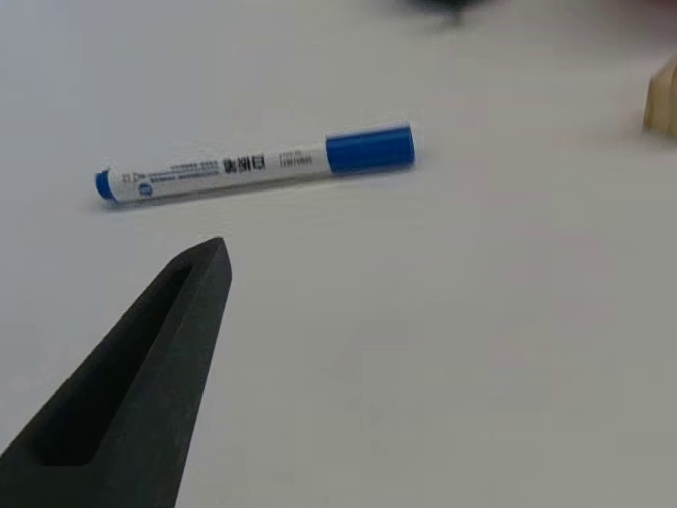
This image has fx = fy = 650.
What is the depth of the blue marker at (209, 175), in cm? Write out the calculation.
Real size ≈ 14.4 cm
Endpoints: (98, 192), (413, 145)
Size in the image = sqrt((413 - 98)^2 + (192 - 145)^2) = 318 px
Distance = focal length * real size / size in the image = 650 * 14.4 / 318 = 29.4 cm
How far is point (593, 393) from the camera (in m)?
0.202
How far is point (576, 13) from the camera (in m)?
0.380
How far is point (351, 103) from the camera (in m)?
0.339
